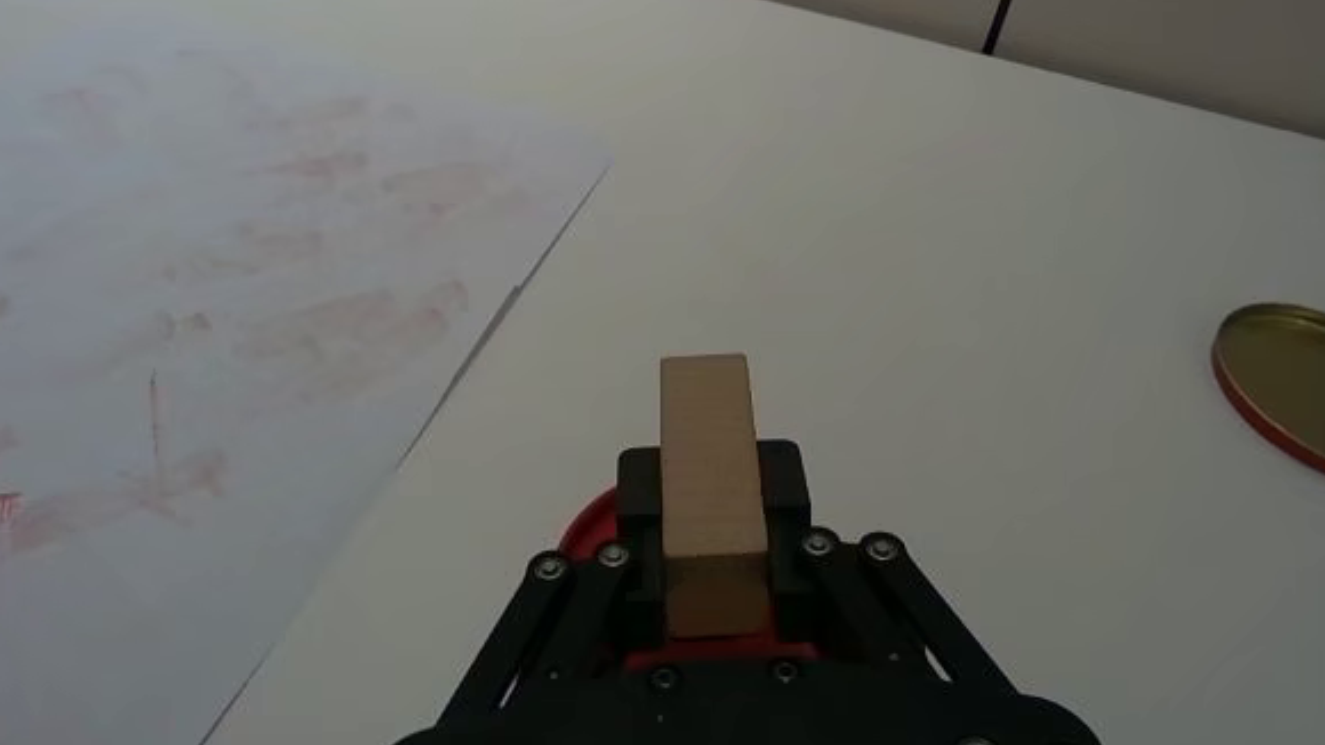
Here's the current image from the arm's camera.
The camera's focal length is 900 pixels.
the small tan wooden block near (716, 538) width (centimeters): 1.7
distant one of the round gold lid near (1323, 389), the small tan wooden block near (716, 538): round gold lid
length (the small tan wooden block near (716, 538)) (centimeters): 5.0
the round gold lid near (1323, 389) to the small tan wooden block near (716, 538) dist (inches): 8.1
